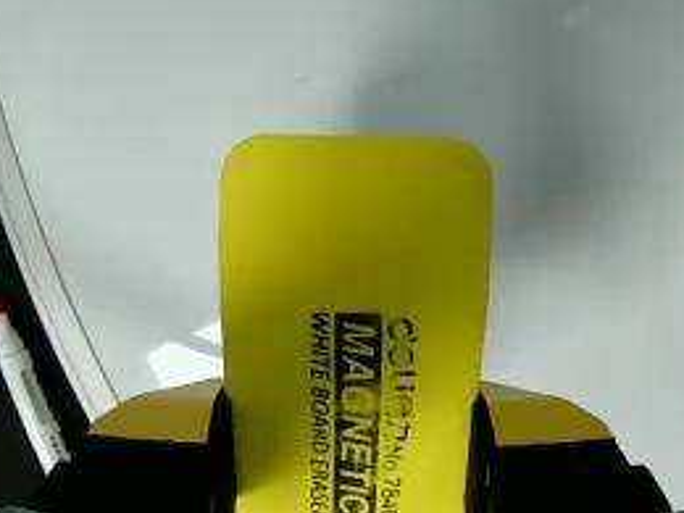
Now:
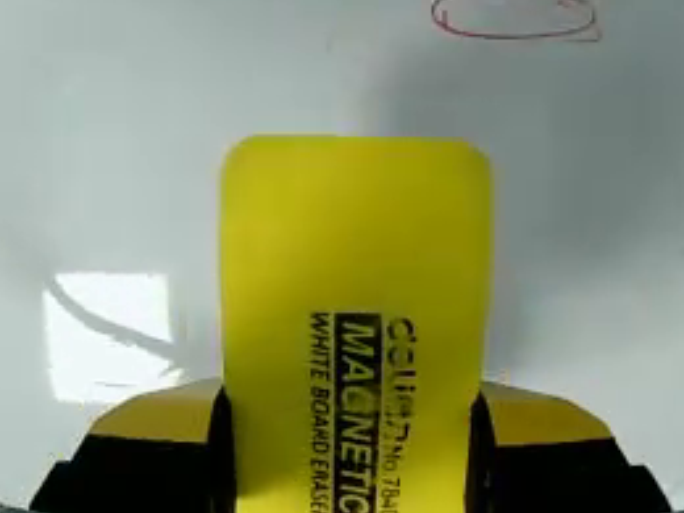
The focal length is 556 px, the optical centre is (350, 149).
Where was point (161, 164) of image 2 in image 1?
out of view
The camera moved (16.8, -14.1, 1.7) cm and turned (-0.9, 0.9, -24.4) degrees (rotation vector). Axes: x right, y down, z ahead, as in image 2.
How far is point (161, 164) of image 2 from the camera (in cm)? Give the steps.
In image 1: out of view, so can't triangulate
Depth ≈ 18.9 cm
